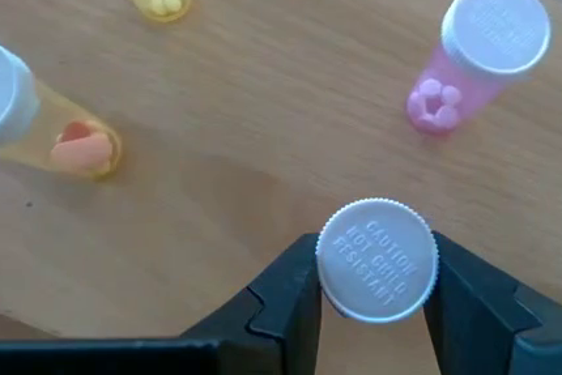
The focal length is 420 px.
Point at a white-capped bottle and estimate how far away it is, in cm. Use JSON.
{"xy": [379, 261], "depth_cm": 9.1}
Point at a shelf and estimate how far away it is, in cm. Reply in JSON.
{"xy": [260, 149], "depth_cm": 16.1}
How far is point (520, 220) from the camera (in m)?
0.16
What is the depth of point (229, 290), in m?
0.15
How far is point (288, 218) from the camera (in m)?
0.16
